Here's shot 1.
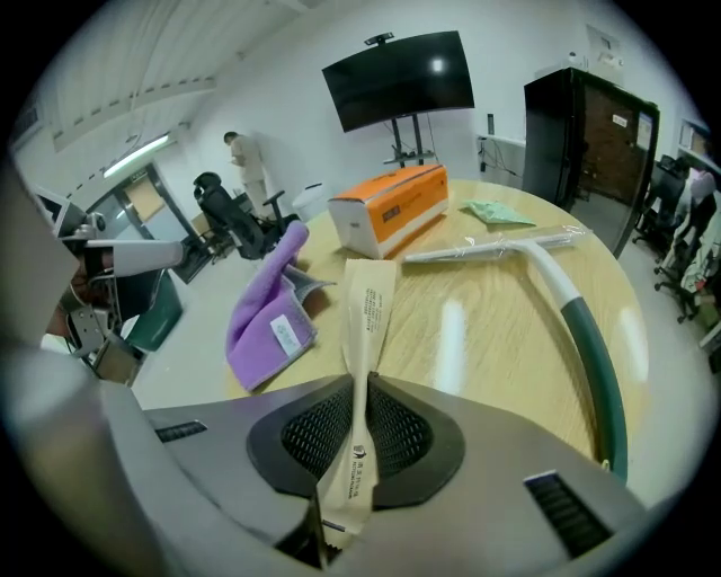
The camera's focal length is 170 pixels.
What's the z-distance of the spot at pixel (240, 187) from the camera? That's 3.20 meters.
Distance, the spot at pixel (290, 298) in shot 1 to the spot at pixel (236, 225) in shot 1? 1.72 meters or so.
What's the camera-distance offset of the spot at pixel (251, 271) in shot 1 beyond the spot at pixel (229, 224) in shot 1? Estimated 1.04 meters.
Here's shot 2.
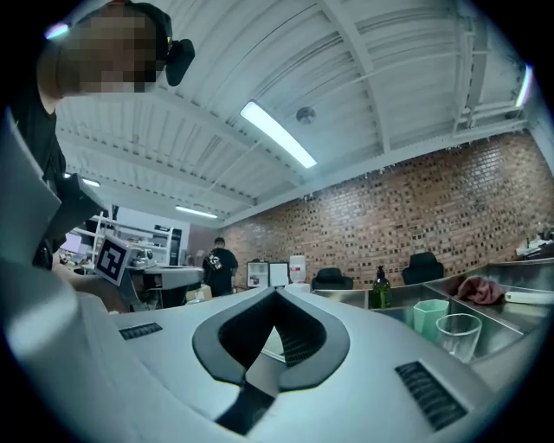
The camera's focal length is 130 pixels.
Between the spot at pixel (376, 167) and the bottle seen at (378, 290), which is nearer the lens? The bottle seen at (378, 290), by the look of it.
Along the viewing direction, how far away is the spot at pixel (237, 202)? It's about 4.79 meters away.
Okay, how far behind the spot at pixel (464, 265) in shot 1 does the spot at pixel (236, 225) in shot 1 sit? Looks like 1.19 meters.
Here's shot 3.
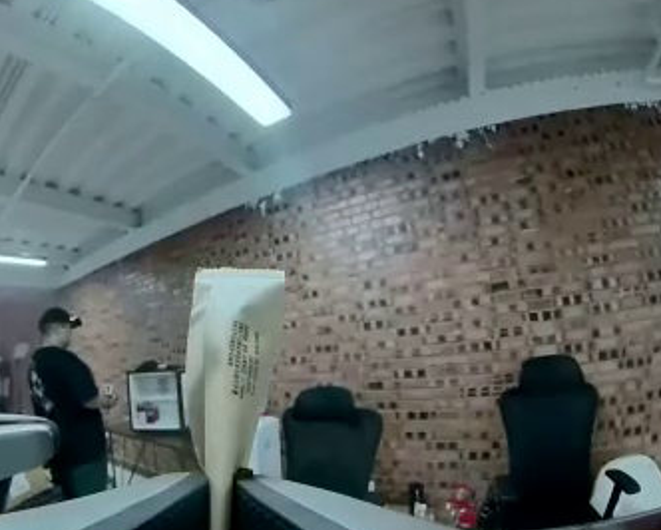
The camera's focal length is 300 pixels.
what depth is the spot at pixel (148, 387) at About 2.17 meters.
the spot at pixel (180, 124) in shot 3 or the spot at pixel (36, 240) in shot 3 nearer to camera The spot at pixel (180, 124) in shot 3 is closer to the camera.
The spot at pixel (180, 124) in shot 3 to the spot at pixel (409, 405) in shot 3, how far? It's about 2.73 meters.
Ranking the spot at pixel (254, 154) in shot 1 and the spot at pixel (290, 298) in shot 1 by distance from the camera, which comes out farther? I'd go with the spot at pixel (254, 154) in shot 1.
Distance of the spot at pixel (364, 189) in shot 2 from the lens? The camera is 2.13 meters from the spot at pixel (364, 189) in shot 2.
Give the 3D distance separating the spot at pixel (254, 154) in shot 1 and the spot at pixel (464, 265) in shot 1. Around 4.15 meters.
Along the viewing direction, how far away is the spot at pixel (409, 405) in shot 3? It's 2.10 meters away.
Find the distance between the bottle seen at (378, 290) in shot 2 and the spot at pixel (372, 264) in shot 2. Estimated: 1.94 meters.
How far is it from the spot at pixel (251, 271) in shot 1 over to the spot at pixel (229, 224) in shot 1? About 1.16 meters apart.
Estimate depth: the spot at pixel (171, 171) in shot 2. Close to 2.75 meters.
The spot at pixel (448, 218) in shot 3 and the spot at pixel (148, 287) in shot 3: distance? I'd say 3.23 meters.
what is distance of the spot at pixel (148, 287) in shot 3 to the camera Its depth is about 3.21 meters.
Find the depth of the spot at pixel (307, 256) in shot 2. Roughly 2.70 meters.
